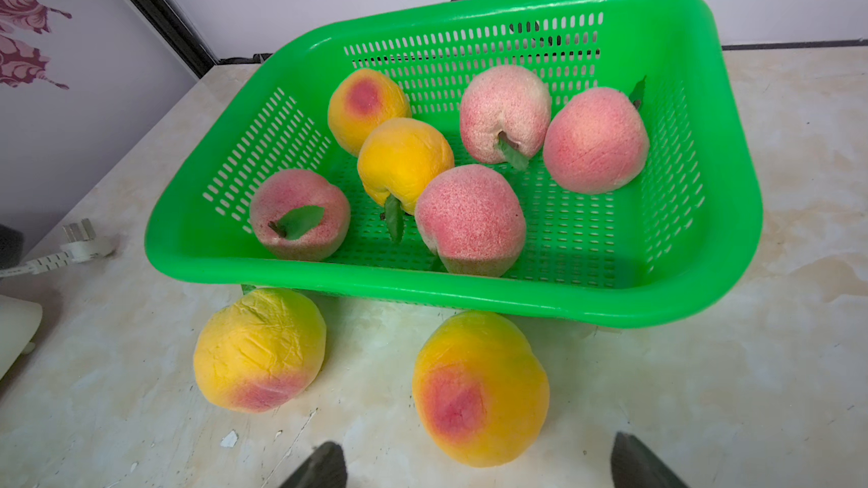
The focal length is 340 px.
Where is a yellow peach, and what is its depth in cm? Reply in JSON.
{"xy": [480, 374], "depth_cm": 17.1}
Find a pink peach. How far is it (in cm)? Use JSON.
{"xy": [469, 216], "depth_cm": 21.9}
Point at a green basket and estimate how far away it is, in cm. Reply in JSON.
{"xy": [632, 256], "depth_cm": 25.5}
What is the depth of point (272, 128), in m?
0.320
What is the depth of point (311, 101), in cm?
35.4
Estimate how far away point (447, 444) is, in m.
0.171
